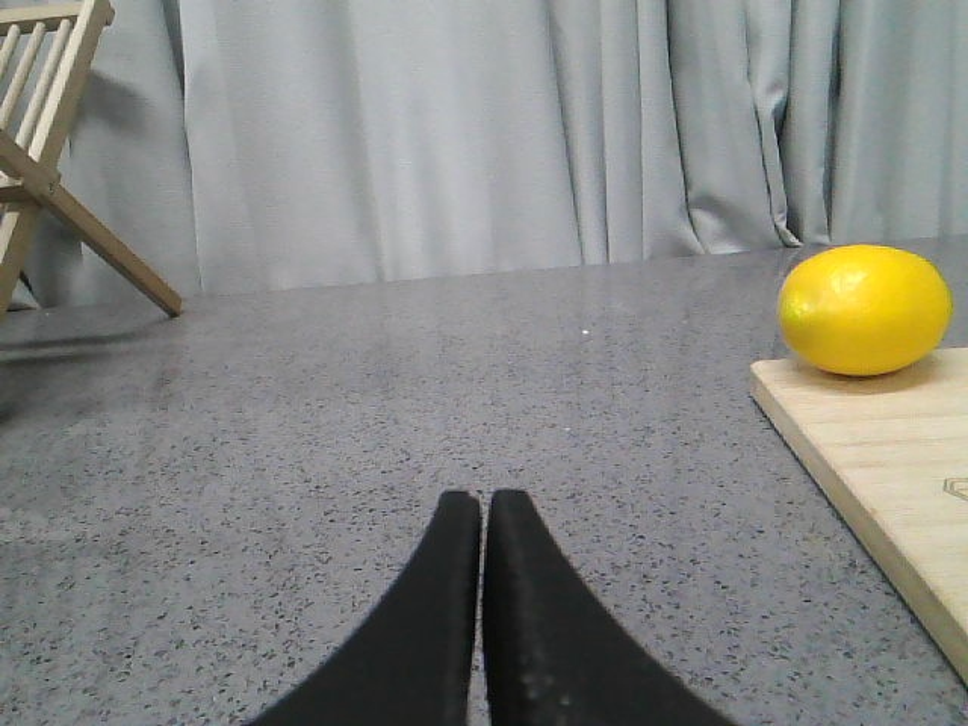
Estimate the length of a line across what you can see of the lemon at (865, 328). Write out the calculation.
True size ~ 6.2 cm
Edge pixels: (865, 245), (865, 375)
Size in pixels = 375 - 245 = 130 px
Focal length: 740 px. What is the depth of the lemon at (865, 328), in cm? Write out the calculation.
Distance from the camera = focal length * true size / size in pixels = 740 * 6.2 / 130 = 35.3 cm
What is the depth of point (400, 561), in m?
0.29
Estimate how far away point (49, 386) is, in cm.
53.7
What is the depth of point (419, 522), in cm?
32.1
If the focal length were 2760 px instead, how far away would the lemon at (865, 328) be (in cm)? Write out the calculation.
Distance from the camera = focal length * true size / size in pixels = 2760 * 6.2 / 130 = 131.6 cm
